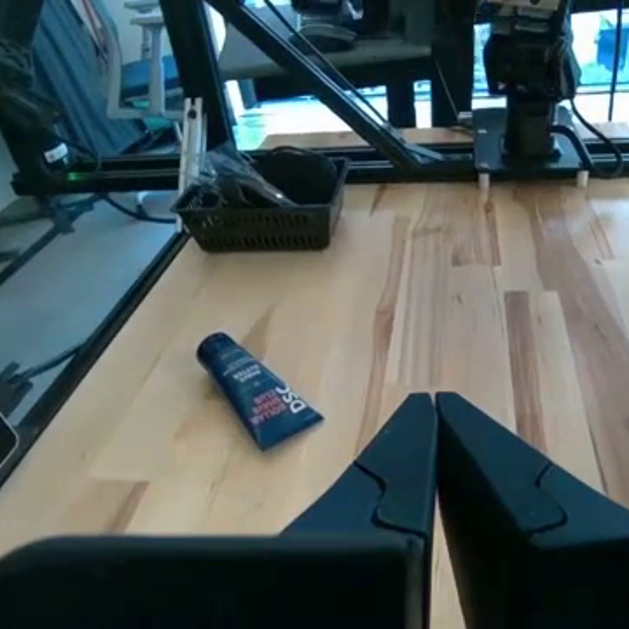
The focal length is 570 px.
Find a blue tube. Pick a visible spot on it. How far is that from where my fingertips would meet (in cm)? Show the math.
Where the fingertips would meet: at (441, 411), depth ≈ 10.9 cm
Blue tube: at (259, 392), depth ≈ 37.3 cm
Forward = object depth - fingertip depth = 37.3 - 10.9 = 26.4 cm
Right of the fingertips ≈ -9.4 cm
Down from the fingertips ≈ 3.2 cm
Distance = √(forward² + right² + down²) = √(26.4² + (-9.4)² + 3.2²) = 28.2 cm
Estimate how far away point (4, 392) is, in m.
0.359
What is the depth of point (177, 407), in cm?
39.1
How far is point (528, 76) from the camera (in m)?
0.571
